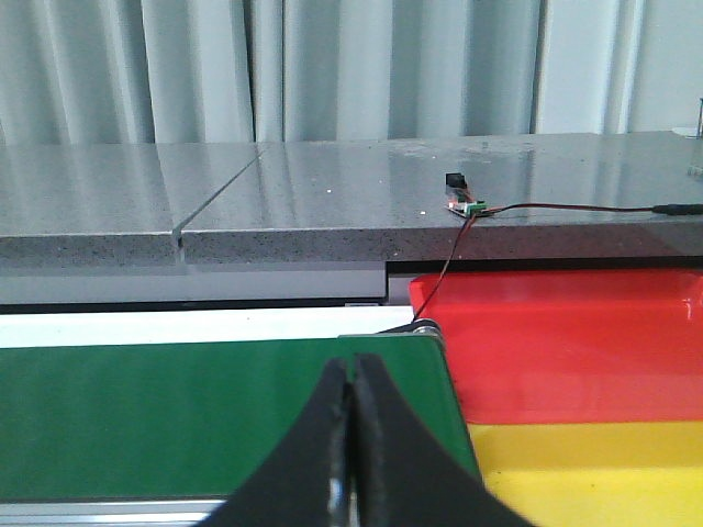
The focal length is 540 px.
### Relative to the camera, is the point at (515, 360) farther off than the point at (651, 68)?
1) No
2) Yes
1

### What is the distance between the camera and the point at (424, 89)?
1) 47.0 inches
2) 79.7 inches
1

### Farther one, the point at (158, 116) or the point at (301, 365)?
1) the point at (301, 365)
2) the point at (158, 116)
2

### So how far away from us is the point at (52, 331) in this picture?
1) 55.8 inches
2) 35.7 inches
3) 87.3 inches
4) 22.8 inches
4

### What is the true 3D distance from the point at (424, 89) to the point at (515, 360)?
1) 32.9 inches
2) 50.0 inches
3) 76.0 inches
1

